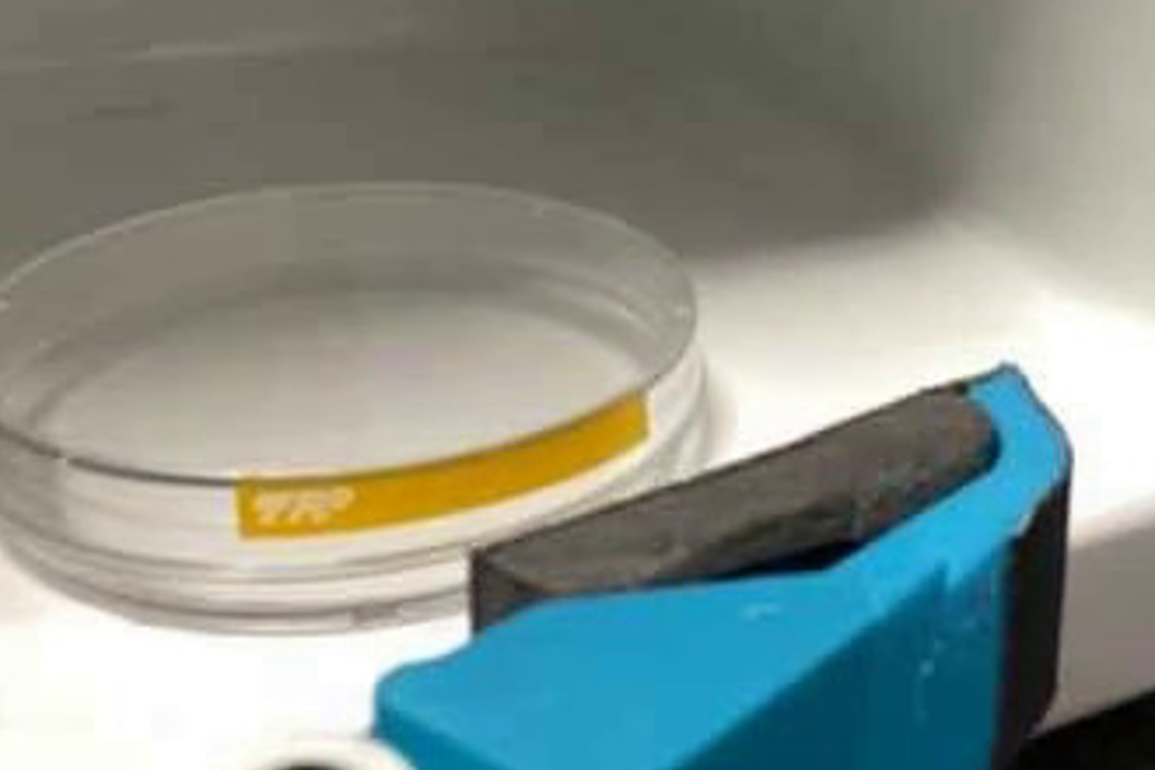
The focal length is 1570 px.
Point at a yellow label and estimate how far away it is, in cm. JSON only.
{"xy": [320, 505], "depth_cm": 17.4}
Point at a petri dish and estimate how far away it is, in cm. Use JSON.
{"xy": [257, 411], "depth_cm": 21.7}
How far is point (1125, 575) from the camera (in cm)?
21.7
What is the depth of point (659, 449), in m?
0.199
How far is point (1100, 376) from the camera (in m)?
0.250
